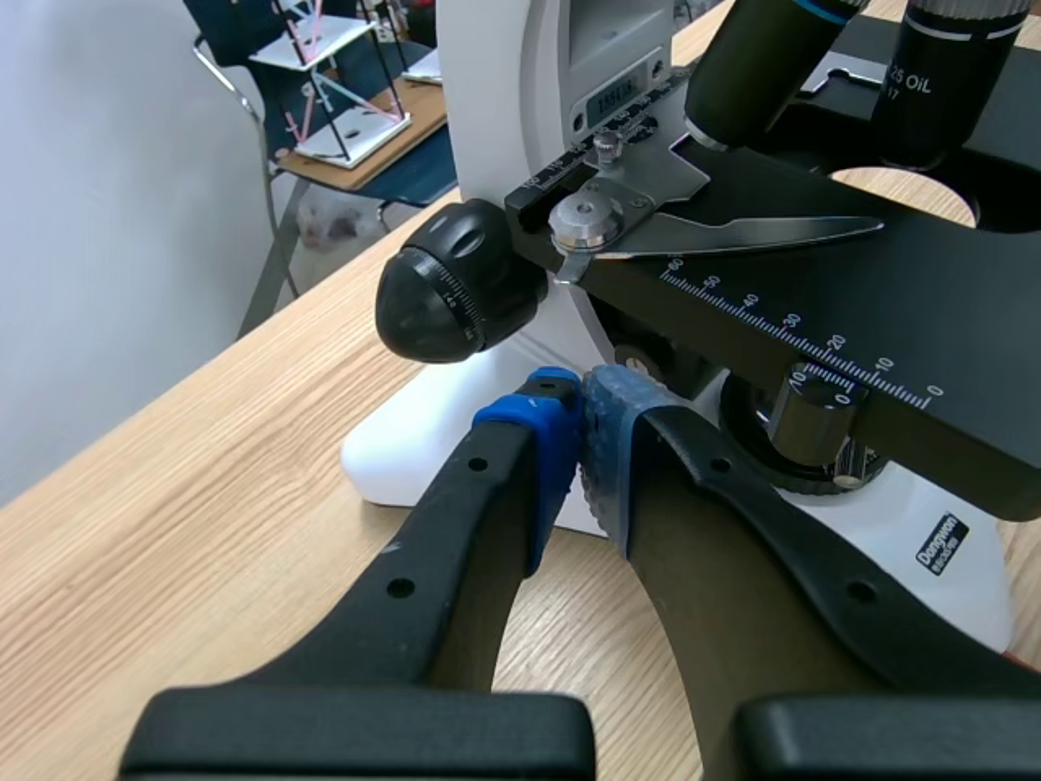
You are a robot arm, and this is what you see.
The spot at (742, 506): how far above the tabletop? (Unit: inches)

roughly 8.2 inches

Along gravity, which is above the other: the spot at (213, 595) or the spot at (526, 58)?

the spot at (526, 58)

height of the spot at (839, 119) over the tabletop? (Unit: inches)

roughly 7.4 inches

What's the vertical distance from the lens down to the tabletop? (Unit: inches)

roughly 11.3 inches

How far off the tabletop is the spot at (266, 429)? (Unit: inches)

roughly 0.0 inches

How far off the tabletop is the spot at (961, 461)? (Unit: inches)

roughly 7.0 inches

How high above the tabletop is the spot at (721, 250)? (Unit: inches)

roughly 7.3 inches

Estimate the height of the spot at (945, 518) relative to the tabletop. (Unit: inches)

roughly 2.2 inches

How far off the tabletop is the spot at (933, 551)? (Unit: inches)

roughly 2.2 inches

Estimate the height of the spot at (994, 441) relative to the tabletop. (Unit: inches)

roughly 7.2 inches

